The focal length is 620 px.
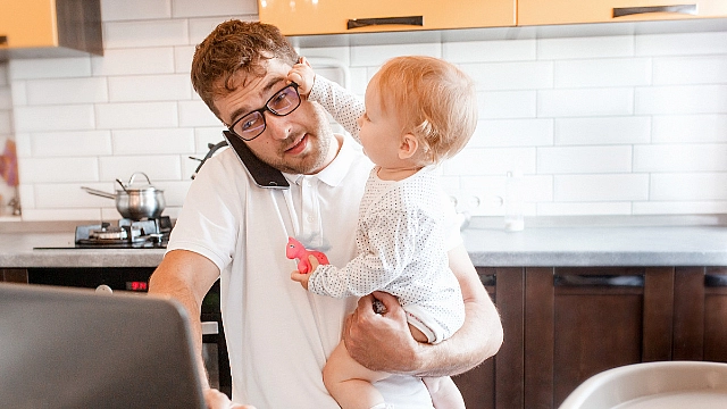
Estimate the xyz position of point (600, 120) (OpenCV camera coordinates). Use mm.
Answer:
(921, -325, 2410)

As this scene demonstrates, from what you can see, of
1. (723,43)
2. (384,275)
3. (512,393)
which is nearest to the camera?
(384,275)

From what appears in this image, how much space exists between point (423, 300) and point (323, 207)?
0.28 metres

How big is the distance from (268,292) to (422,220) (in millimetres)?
346

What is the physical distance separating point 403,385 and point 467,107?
1.84 ft

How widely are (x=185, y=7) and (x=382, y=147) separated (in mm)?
1738

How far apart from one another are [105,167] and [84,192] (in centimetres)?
14

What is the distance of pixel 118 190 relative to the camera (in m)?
2.43

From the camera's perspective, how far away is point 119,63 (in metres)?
2.58

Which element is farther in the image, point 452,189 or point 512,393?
point 452,189

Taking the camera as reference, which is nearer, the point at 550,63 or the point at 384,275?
the point at 384,275

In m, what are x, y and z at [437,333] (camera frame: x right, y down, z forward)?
(0.14, 0.25, 1.19)

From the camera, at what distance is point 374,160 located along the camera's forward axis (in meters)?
1.17

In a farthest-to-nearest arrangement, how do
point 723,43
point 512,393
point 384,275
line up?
point 723,43 → point 512,393 → point 384,275

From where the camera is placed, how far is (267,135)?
49.9 inches

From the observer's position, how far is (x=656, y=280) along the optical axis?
1.90m

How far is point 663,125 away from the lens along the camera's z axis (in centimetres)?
239

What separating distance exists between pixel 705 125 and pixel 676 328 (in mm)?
902

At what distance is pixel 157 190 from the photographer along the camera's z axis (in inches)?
96.0

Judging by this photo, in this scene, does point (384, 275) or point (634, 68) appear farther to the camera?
point (634, 68)

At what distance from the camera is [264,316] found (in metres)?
1.22

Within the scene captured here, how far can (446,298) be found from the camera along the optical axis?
1211 mm

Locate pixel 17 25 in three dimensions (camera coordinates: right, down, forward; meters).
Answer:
(-1.24, -0.64, 2.22)
